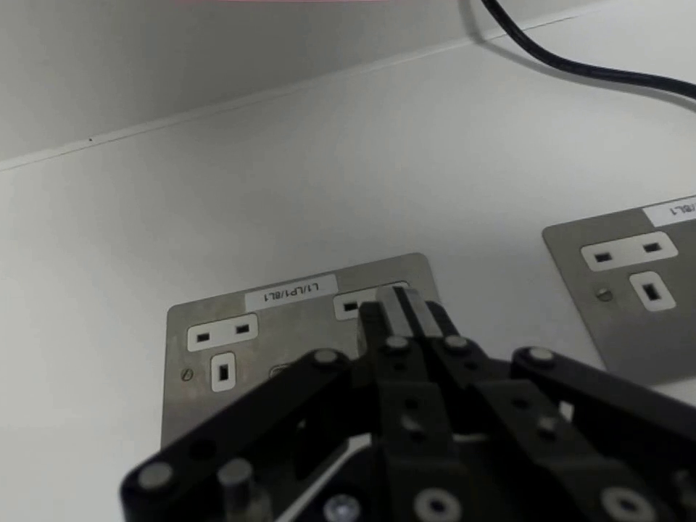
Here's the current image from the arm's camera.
camera to the spot at x=262, y=209 longer than camera to the steel double wall socket @ x=297, y=323?
a) Yes
b) No
a) Yes
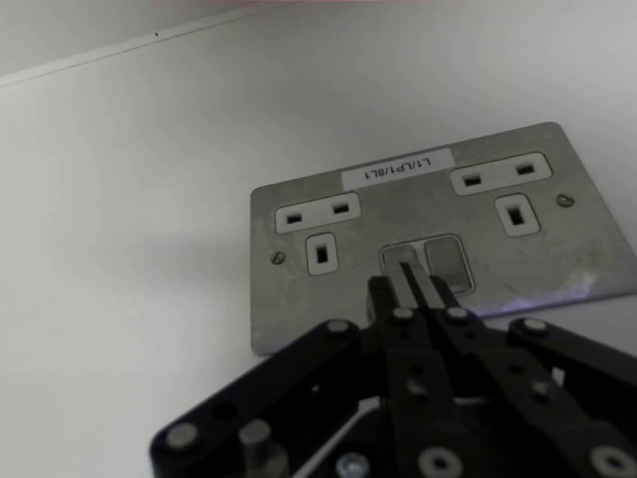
camera to the spot at x=5, y=304 longer than camera to the spot at x=428, y=231?
a) Yes
b) No
a) Yes
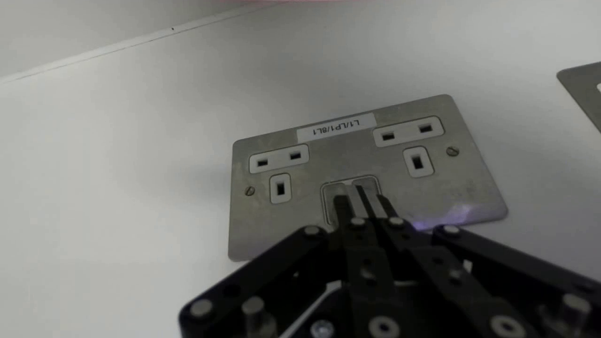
camera to the metal double socket @ x=338, y=162 longer than camera to the spot at x=198, y=77?
a) Yes
b) No
b) No
